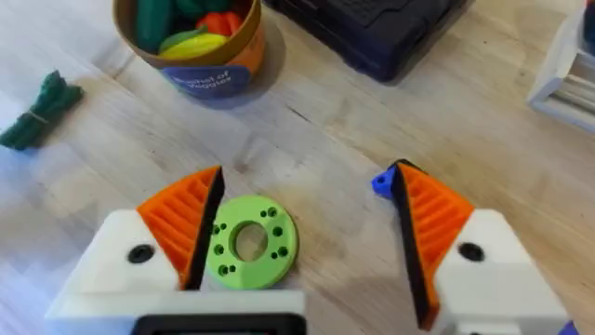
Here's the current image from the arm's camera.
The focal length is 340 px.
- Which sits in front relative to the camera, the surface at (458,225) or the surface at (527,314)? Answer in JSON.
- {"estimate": "surface at (527,314)"}
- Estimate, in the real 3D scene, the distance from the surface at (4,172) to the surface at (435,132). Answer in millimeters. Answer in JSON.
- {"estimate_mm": 482}
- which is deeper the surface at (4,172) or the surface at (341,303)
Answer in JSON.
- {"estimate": "surface at (4,172)"}
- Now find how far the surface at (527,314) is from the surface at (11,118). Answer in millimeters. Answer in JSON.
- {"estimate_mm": 527}
